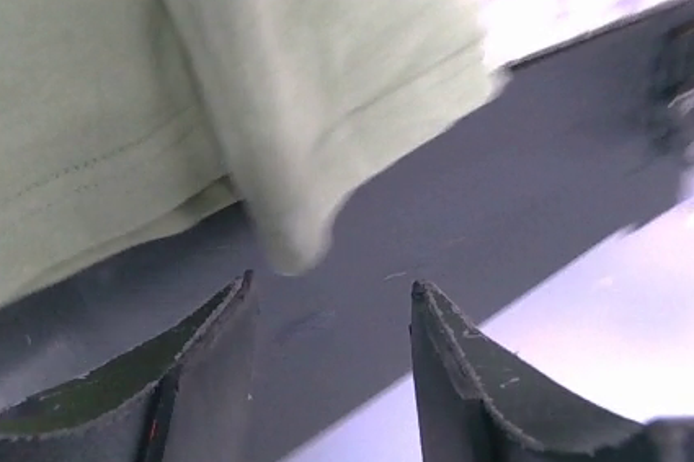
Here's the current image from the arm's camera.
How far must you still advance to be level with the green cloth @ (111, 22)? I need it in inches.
Estimated 2.5 in.
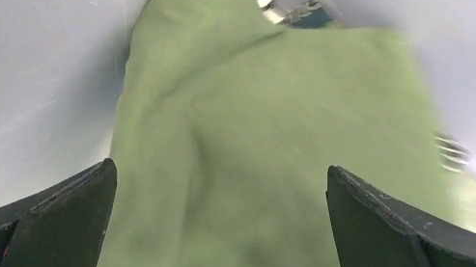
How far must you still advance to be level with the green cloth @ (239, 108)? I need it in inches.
Estimated 3.2 in.
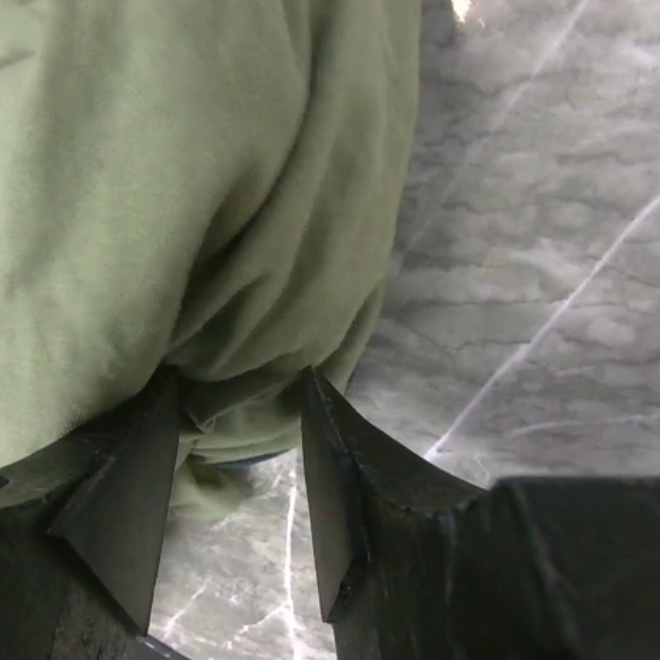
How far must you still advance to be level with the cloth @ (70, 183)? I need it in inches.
Estimated 0.2 in.
